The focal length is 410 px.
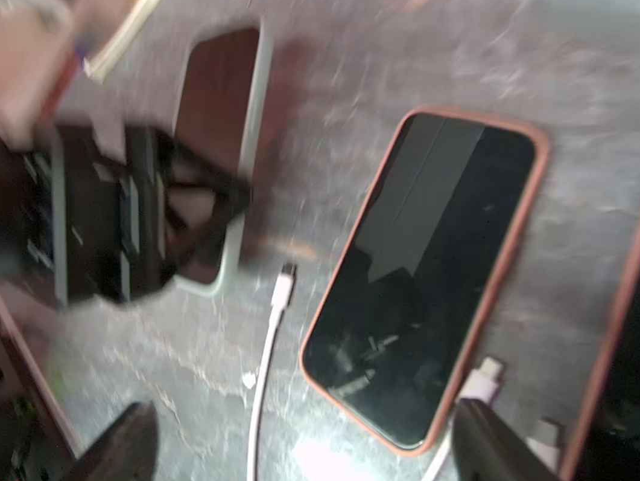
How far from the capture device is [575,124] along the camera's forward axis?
0.637 ft

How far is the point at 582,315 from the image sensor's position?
177 millimetres

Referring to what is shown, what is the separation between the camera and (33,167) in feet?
0.49

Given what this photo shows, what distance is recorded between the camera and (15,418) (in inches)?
12.01

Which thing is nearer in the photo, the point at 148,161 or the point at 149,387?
the point at 148,161

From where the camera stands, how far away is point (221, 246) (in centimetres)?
22.1

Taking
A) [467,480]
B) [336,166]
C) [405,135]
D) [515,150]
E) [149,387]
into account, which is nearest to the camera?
[467,480]

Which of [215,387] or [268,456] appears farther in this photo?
[215,387]

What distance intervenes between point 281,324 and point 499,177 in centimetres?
13.7

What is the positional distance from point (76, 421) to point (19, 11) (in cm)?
26.1

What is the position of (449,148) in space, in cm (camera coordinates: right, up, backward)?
(6.6, 4.5, -20.9)

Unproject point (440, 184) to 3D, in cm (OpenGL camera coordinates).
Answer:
(6.0, 2.7, -20.7)

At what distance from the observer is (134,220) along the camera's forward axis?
152 mm

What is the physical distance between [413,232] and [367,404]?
7.9cm

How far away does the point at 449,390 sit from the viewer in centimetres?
18.6

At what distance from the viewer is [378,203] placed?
0.22m

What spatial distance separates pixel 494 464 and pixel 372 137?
18.3 cm

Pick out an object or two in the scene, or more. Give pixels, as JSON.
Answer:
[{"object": "white charging cable", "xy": [260, 390]}]
